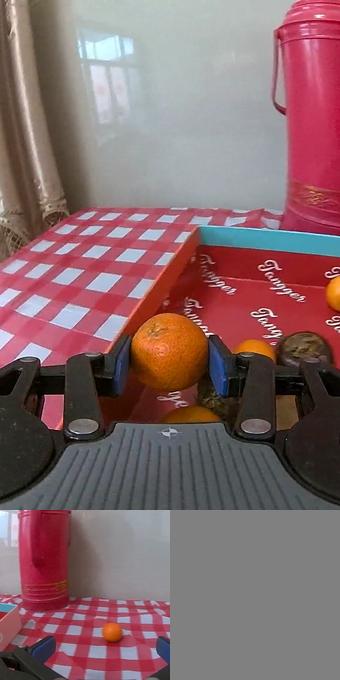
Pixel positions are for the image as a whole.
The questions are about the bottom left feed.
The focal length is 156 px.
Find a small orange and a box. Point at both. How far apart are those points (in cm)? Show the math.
Small orange: pixel (112, 631), depth ≈ 28.2 cm
Box: pixel (6, 626), depth ≈ 24.8 cm
Difference across the image ≈ 20.1 cm
Depth difference = 28.2 - 24.8 = 3.4 cm
Total distance = √(difference across the image² + depth difference²) = √(20.1² + 3.4²) = 20.4 cm
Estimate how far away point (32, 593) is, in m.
0.378
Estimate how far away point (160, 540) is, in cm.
46.4
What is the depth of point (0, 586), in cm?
53.6
